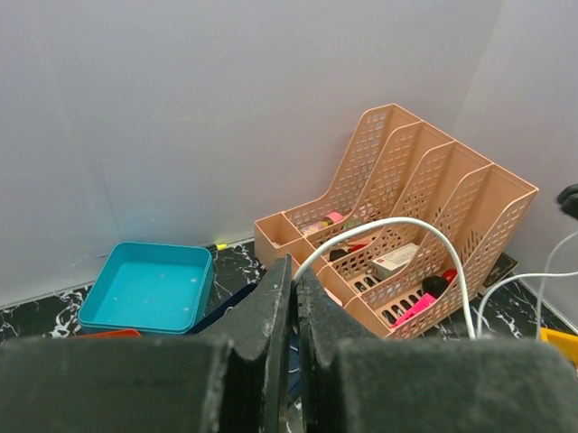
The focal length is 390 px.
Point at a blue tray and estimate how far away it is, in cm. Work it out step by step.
Pixel: (147, 297)
Endpoints: (92, 287), (210, 288)
Size in the image = √((210 - 92)² + (288 - 287)²) = 118 px
Actual size ≈ 20.2 cm
Depth = focal length × actual size / size in the image = 390 × 20.2 / 118 = 66.8 cm
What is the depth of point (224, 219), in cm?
81.6
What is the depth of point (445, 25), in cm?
75.7
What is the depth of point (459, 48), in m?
0.807
